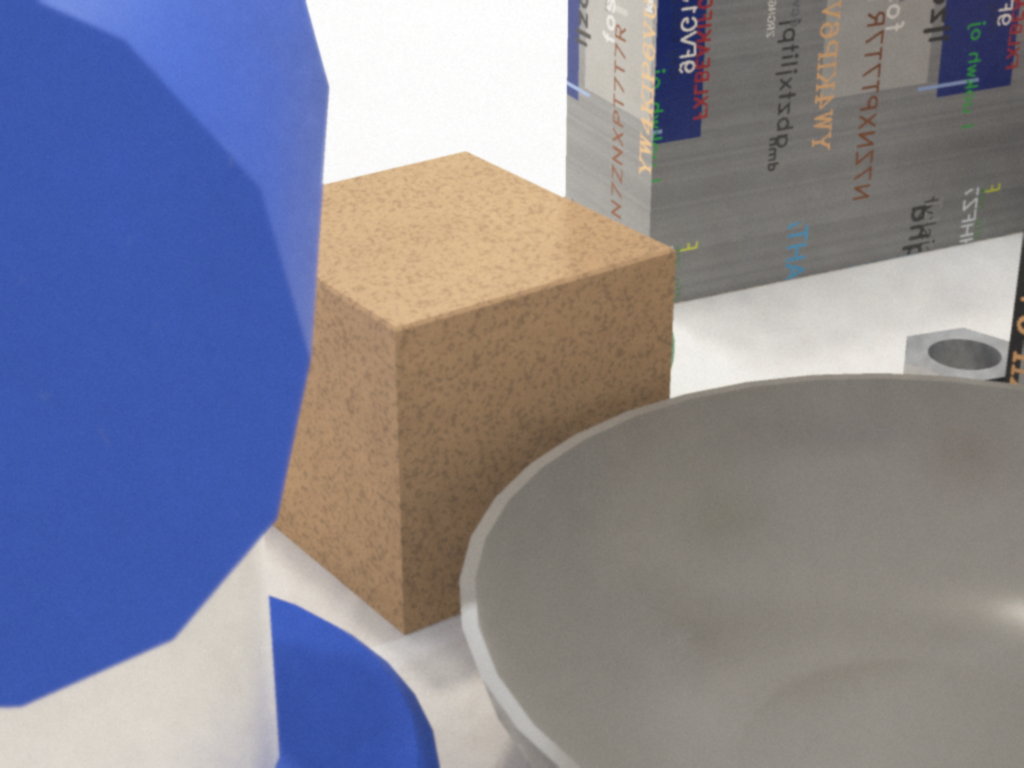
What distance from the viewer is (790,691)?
41.0 centimetres

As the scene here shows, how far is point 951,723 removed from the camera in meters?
0.399

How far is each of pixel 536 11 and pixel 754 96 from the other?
13.83 inches

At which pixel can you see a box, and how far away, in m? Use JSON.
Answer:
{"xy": [457, 365], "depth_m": 0.415}

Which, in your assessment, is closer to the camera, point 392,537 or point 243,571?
point 243,571

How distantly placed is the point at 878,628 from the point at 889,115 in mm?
234

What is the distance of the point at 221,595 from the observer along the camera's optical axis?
0.300 m

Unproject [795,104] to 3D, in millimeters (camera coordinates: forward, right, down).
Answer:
(594, 88, -87)

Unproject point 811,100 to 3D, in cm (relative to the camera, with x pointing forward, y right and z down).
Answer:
(59.6, 9.4, -8.9)

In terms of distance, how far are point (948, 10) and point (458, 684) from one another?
11.94 inches

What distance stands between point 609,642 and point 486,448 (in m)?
0.054

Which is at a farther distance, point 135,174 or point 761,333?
point 761,333

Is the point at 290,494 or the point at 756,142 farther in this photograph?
the point at 756,142

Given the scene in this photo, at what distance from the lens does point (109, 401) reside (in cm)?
24.2

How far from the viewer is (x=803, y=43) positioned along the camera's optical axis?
58.6 centimetres

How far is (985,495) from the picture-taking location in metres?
0.444

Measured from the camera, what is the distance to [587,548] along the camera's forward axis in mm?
417

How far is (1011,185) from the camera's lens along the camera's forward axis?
2.126ft
